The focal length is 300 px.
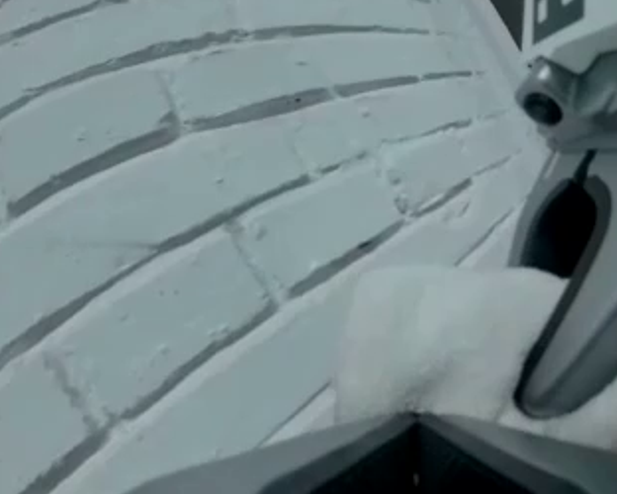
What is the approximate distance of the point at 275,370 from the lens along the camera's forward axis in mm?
187

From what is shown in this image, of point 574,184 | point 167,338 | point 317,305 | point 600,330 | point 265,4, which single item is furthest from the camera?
point 265,4

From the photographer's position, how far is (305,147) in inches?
8.81

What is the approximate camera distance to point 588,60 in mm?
70

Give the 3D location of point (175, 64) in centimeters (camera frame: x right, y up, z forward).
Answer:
(-9.9, 12.6, 19.7)

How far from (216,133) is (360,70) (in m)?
0.151

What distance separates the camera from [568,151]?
99 mm

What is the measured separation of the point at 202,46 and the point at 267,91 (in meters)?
0.060

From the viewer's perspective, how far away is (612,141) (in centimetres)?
7.1

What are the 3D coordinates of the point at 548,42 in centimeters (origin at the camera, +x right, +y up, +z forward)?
(8.9, 8.7, 8.2)

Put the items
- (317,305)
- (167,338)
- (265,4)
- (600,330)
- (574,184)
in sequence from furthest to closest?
(265,4)
(317,305)
(167,338)
(574,184)
(600,330)

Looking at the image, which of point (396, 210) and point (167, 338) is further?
point (396, 210)

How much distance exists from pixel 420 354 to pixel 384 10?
0.372 meters

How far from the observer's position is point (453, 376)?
0.310 feet

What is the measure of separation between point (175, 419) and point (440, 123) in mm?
346

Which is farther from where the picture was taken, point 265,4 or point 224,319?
point 265,4

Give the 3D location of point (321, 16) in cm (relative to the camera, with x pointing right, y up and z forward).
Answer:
(0.0, 21.9, 25.4)

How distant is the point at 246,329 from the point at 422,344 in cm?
12.0

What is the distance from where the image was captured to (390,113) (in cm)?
26.4

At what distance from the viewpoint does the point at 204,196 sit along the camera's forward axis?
192 millimetres

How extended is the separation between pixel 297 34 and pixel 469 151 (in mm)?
219

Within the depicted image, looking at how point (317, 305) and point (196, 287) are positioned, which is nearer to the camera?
point (196, 287)

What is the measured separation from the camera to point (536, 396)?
0.269ft
